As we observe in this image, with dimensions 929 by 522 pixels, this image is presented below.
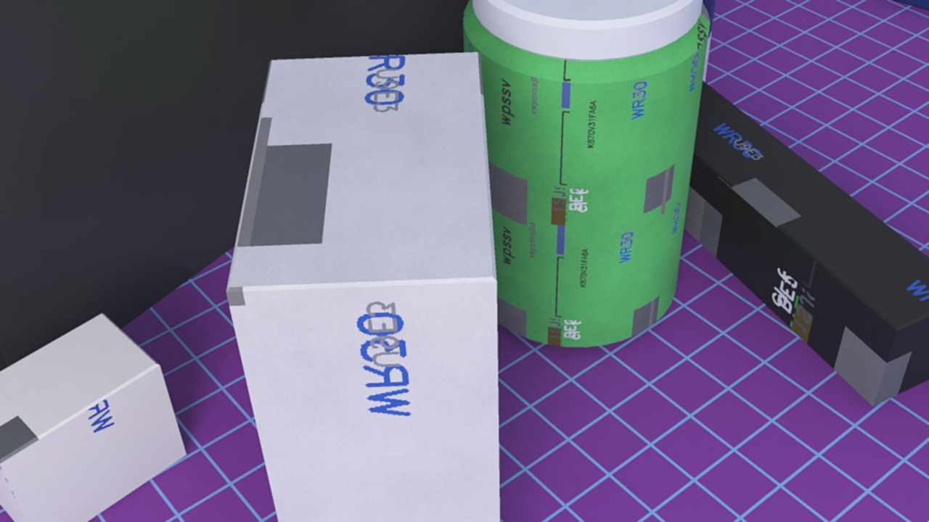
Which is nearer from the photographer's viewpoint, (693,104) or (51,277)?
(693,104)

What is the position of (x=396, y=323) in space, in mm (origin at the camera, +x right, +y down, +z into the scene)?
(-16, 15, 274)

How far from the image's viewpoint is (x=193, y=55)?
450 mm

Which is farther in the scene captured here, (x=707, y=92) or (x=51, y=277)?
(x=707, y=92)

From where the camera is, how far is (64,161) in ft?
1.378

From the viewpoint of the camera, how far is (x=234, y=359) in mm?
463

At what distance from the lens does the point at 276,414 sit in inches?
11.60

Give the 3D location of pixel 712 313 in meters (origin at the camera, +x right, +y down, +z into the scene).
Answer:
(0.103, 0.022, 0.475)

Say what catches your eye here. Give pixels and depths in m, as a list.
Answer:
- box (371, 291): 0.267 m

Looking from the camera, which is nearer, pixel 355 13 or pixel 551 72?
pixel 551 72

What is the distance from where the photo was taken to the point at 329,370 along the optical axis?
0.284 meters

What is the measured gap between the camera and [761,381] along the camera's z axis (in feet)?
1.464

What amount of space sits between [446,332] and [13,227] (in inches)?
8.32

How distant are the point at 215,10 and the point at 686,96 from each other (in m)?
0.188

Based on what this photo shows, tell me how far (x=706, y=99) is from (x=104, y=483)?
1.000ft

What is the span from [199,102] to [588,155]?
0.168 metres

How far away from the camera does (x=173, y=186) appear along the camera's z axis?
1.542ft

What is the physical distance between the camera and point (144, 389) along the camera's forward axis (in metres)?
0.394
